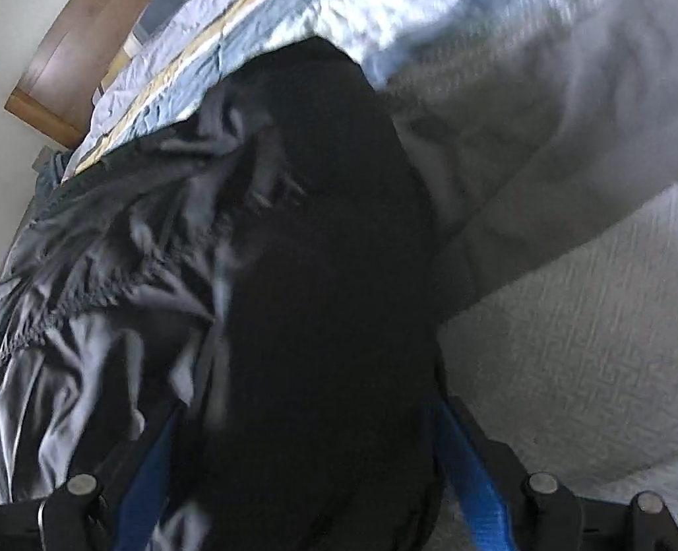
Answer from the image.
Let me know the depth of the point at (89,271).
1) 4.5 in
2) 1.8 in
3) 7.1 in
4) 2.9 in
3) 7.1 in
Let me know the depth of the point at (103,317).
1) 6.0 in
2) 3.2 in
1) 6.0 in
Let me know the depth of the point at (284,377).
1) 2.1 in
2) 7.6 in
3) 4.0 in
3) 4.0 in
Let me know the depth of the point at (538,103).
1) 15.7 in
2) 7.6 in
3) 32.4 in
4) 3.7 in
2) 7.6 in
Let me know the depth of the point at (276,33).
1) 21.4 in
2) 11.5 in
1) 21.4 in
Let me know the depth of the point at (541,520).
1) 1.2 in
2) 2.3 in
2) 2.3 in
